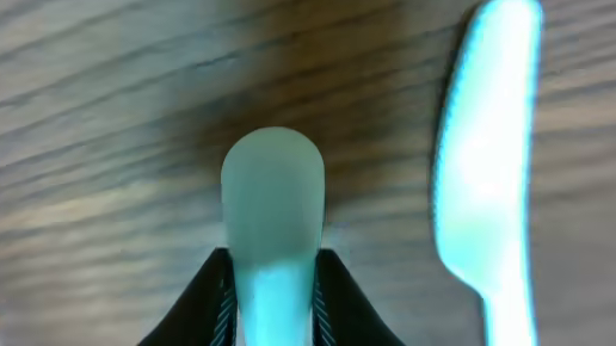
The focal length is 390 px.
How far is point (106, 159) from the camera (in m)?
0.10
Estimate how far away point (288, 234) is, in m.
0.09
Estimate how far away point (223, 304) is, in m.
0.08
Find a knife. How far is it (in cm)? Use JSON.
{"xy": [481, 171], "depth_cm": 9.9}
